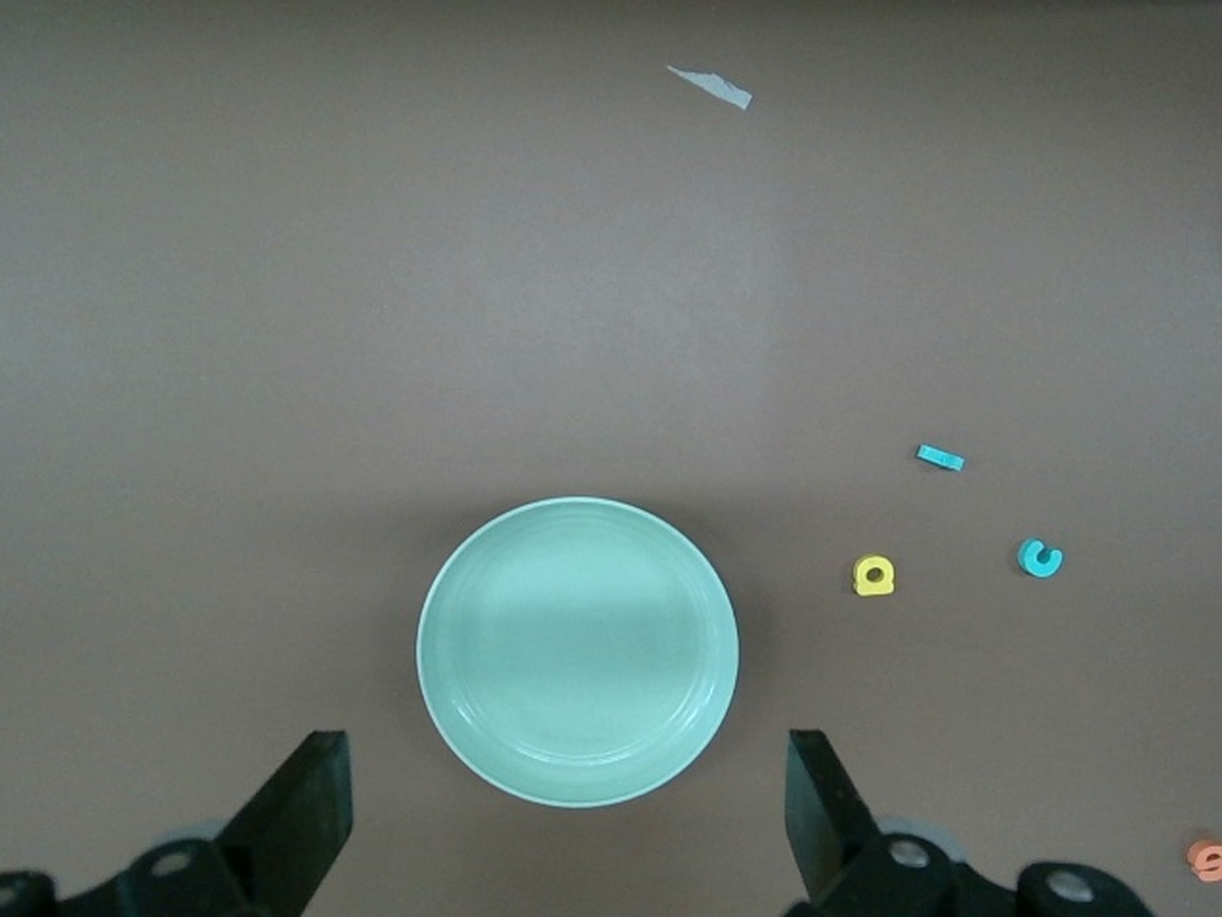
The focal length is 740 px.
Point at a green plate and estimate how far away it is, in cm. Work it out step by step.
Location: (579, 639)
Edge pixels: (466, 541), (688, 763)
Size in the image = sqrt((688 - 466)^2 + (763 - 541)^2) = 314 px
Actual size: about 19.6 cm
Depth = focal length * actual size / size in the image = 740 * 19.6 / 314 = 46.2 cm
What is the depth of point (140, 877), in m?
0.101
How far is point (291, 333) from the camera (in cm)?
45.7
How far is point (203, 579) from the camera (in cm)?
47.2
